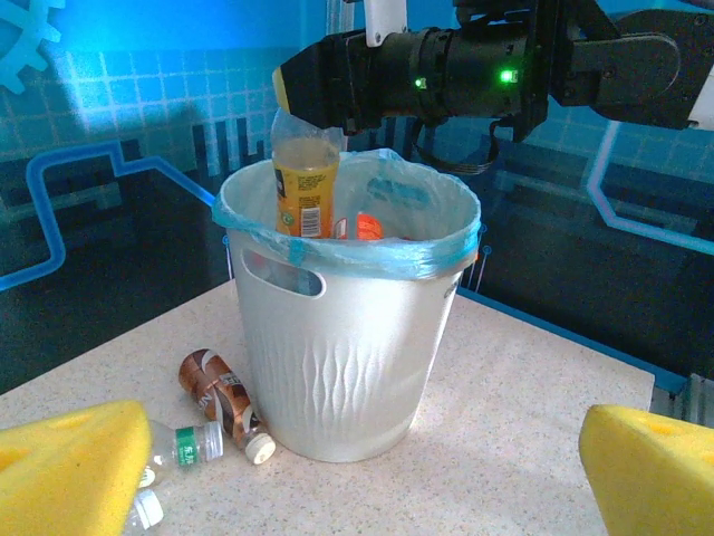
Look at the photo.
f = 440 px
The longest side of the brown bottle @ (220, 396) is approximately 169 mm.
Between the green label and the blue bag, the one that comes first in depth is the blue bag.
